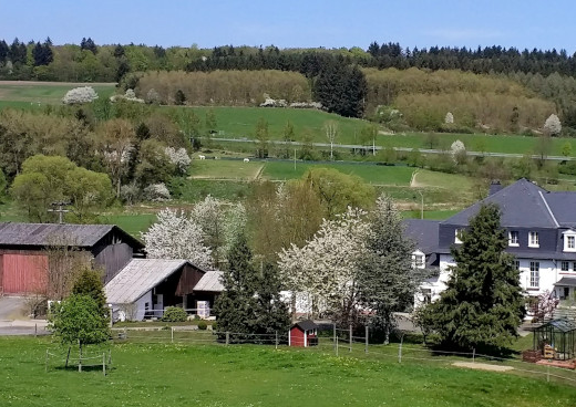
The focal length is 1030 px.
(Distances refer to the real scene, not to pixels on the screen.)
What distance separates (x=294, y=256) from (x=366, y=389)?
24990 mm

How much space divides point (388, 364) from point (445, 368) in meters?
2.56

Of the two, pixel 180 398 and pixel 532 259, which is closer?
pixel 180 398

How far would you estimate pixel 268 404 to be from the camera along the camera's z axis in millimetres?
33806

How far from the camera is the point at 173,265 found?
221ft

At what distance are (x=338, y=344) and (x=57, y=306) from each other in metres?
15.3

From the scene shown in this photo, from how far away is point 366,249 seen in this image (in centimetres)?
5689

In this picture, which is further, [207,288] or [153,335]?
[207,288]

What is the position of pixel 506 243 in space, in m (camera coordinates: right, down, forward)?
(11.01, 2.02, 51.37)

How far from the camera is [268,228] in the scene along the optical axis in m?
71.1

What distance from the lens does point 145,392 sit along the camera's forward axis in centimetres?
3486

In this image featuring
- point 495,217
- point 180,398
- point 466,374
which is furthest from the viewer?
point 495,217

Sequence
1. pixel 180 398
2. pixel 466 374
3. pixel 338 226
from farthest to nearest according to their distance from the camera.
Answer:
pixel 338 226
pixel 466 374
pixel 180 398

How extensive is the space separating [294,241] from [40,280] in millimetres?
16204

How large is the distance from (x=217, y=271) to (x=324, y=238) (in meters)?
12.6

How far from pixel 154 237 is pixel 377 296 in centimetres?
2743

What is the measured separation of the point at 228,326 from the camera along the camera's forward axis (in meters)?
52.7

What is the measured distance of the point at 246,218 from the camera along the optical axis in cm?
7938

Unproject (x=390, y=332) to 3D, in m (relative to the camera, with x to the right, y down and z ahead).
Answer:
(5.79, 7.30, 57.98)

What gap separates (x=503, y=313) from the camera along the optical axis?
50.2 metres

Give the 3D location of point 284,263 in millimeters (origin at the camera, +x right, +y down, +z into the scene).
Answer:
(-205, 3645, 62341)

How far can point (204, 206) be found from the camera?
266 ft
